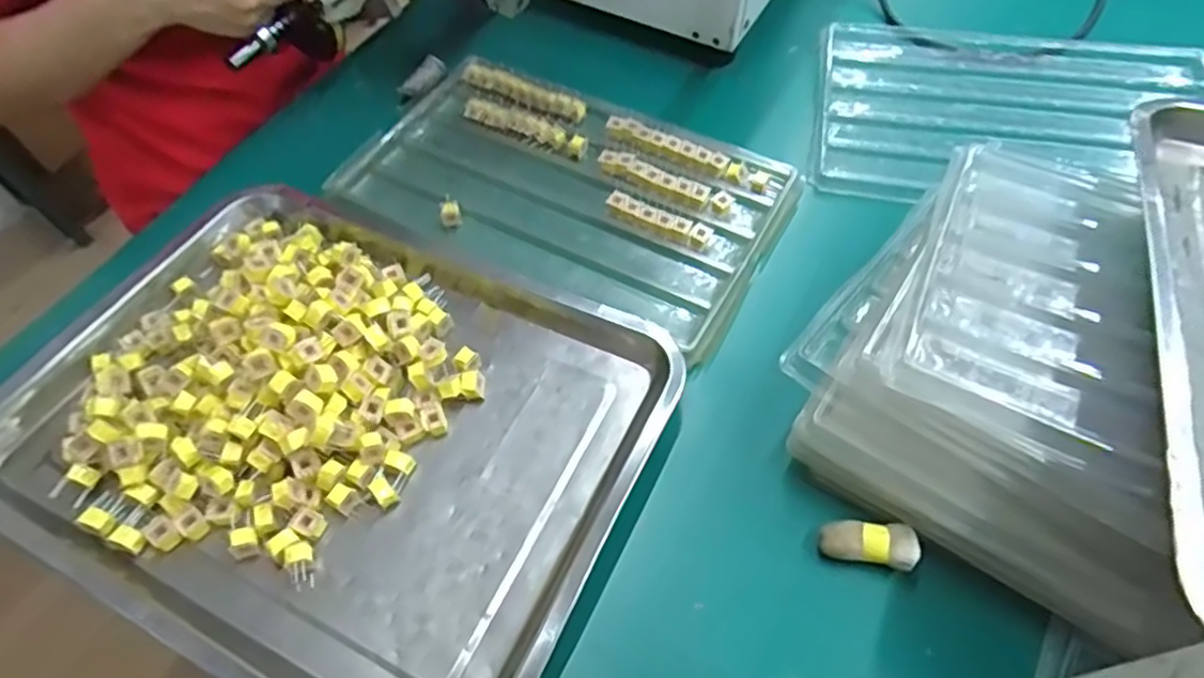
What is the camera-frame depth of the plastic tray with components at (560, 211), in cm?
55.1
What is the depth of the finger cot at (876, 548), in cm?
37.9
